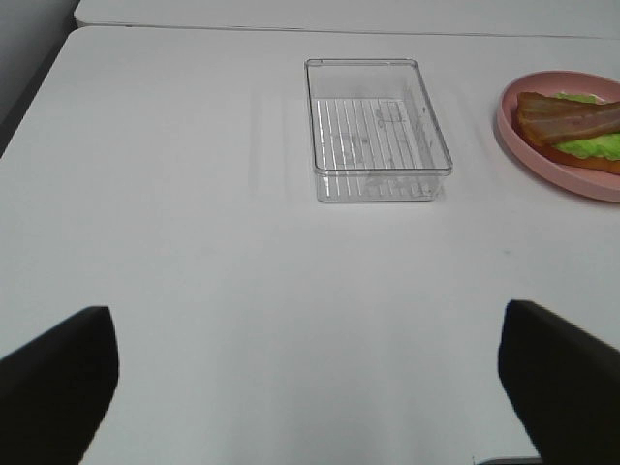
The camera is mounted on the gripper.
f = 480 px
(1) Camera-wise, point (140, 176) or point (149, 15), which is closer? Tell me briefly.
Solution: Point (140, 176) is closest.
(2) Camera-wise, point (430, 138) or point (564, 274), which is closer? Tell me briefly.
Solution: Point (564, 274) is closest.
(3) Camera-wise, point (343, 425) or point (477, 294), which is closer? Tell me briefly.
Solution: Point (343, 425) is closest.
